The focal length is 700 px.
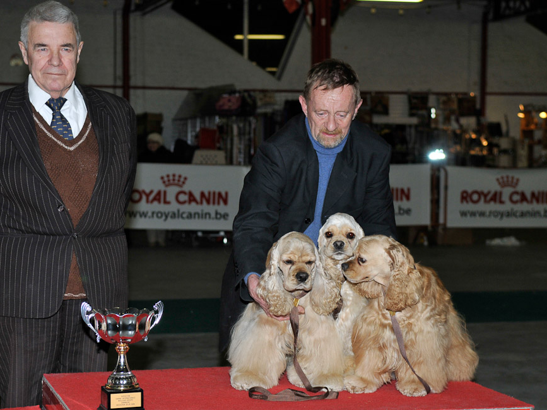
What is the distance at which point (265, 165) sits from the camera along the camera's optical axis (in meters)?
2.22

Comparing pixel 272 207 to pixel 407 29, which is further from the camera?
pixel 407 29

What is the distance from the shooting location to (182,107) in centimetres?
1420

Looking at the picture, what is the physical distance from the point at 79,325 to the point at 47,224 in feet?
1.22

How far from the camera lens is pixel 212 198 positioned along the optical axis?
8373mm

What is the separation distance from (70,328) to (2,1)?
522 inches

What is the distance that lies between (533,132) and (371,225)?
14355 mm

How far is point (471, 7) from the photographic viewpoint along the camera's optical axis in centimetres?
1606

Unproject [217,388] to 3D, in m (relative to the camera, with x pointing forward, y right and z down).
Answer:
(2.04, -0.16, 0.54)

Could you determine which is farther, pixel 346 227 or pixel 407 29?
pixel 407 29

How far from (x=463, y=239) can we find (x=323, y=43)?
4.61 metres

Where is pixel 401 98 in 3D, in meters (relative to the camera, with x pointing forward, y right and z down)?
(15.35, 2.80, -2.34)

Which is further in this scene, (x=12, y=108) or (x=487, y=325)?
(x=487, y=325)

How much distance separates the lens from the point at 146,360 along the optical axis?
4722 mm

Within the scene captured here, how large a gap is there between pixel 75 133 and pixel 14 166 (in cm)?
21

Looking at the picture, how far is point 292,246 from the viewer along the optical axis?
1.90 meters

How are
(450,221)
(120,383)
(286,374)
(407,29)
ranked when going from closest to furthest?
1. (120,383)
2. (286,374)
3. (450,221)
4. (407,29)

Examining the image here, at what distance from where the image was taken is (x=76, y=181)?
215 cm

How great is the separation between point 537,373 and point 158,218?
16.2ft

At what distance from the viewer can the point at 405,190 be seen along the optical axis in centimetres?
882

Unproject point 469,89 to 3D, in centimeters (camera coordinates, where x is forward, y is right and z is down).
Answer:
(1606, 447, -265)

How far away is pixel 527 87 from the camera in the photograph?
53.7 feet

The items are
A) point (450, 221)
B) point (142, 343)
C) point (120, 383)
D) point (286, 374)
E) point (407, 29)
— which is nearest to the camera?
point (120, 383)
